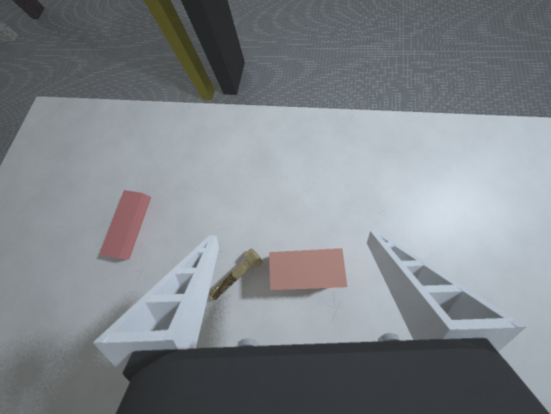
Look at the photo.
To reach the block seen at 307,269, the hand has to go right.
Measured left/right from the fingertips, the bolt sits 49 mm to the left.
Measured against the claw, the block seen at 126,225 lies left.
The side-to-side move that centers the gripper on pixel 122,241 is 190 mm to the left.
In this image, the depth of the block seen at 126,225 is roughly 259 mm.
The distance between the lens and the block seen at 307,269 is 195 mm.
